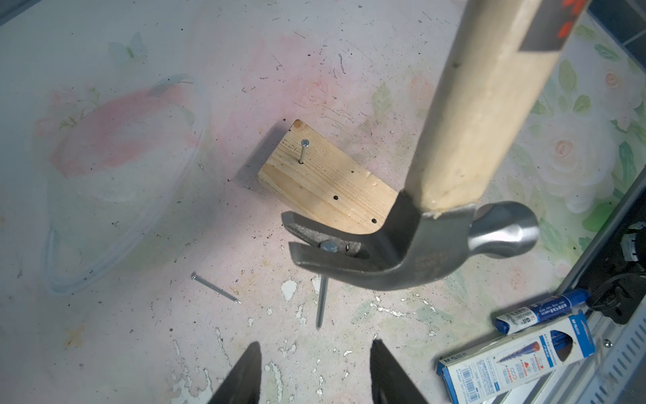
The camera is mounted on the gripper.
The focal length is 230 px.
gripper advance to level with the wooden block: 6.7 inches
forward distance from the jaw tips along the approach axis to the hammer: 1.1 inches
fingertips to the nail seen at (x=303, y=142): 7.6 inches
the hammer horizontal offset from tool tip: 2.5 inches right
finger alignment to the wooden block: 0.5 inches right and 0.1 inches up
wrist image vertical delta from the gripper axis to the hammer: 4.1 inches up
